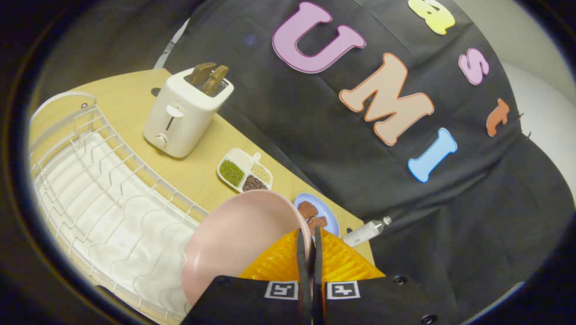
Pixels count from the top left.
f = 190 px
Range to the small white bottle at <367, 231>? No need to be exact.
Around 56 centimetres.
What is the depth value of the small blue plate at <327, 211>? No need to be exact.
Around 65 centimetres.
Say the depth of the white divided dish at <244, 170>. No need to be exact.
Around 55 centimetres.
